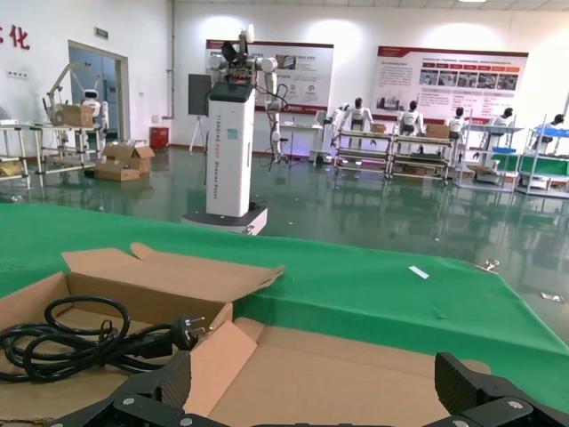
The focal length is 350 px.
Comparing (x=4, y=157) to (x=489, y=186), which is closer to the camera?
(x=4, y=157)

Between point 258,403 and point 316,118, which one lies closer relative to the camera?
point 258,403

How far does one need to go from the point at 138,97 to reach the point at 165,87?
0.698m

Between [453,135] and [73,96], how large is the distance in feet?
19.471

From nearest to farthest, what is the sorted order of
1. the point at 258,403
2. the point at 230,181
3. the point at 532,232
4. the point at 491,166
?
the point at 258,403 < the point at 230,181 < the point at 532,232 < the point at 491,166

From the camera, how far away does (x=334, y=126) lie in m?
5.967

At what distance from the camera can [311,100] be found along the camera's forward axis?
6.303 meters

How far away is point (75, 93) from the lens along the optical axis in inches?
207.53

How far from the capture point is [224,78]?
8.474ft

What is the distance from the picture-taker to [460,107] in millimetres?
5906

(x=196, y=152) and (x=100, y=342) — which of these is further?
(x=196, y=152)

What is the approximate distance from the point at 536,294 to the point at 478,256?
60.0cm

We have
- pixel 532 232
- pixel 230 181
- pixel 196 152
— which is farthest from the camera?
pixel 196 152

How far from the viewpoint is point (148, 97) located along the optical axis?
6.480 metres

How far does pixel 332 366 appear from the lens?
0.403 metres

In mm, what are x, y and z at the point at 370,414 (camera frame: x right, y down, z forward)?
(81, 192, 335)

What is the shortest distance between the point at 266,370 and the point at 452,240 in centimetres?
325.9

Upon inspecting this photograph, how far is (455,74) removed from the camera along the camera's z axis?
5.797 m

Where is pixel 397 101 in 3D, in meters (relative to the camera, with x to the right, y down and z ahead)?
(1.954, -1.995, 6.085)

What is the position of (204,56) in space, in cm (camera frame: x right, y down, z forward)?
(-153.2, -296.1, 644.5)

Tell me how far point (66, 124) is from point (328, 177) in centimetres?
379.4

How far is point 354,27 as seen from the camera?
5928mm

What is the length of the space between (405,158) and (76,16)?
5460 millimetres
